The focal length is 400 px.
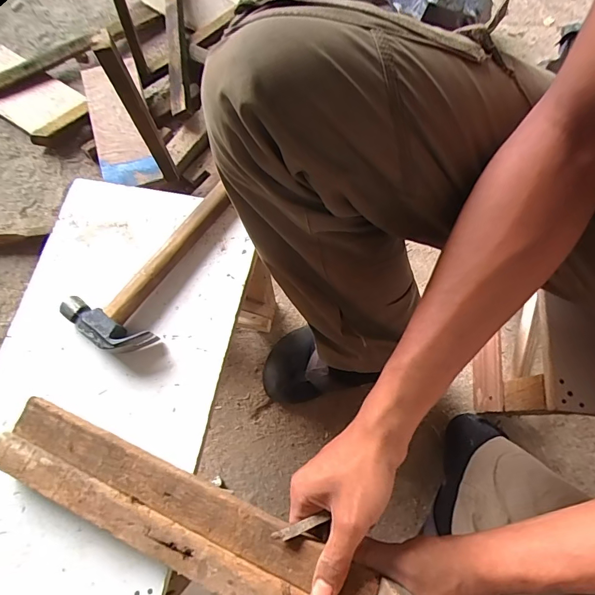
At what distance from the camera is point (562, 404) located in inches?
16.81

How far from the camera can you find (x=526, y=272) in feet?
0.934

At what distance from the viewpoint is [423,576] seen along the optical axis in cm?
30.1

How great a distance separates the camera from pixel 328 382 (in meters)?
0.589

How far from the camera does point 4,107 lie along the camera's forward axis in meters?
0.812

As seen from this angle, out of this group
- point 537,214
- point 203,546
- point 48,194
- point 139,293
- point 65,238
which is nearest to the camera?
point 537,214

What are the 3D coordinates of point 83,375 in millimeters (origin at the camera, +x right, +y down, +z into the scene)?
(-208, 76, 390)

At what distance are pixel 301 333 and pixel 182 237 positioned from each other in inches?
11.38

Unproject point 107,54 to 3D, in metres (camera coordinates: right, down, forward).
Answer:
(-0.226, -0.289, 0.477)

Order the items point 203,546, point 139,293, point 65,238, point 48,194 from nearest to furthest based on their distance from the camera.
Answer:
point 203,546 → point 139,293 → point 65,238 → point 48,194

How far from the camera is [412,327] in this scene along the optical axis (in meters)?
0.307

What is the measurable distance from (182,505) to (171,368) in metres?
0.122

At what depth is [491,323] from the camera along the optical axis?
0.971ft

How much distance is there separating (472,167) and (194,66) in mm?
727

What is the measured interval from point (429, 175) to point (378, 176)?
3.9 centimetres

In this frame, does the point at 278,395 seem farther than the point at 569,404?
Yes

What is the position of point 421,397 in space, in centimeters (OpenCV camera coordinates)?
(9.3, 7.5, 30.1)

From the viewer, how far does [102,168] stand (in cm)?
72.5

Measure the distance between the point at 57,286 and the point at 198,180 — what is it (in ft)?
1.368

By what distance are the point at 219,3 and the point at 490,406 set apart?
955mm

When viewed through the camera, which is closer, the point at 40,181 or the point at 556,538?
the point at 556,538

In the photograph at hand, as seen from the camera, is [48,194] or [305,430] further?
[48,194]

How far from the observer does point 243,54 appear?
253 millimetres
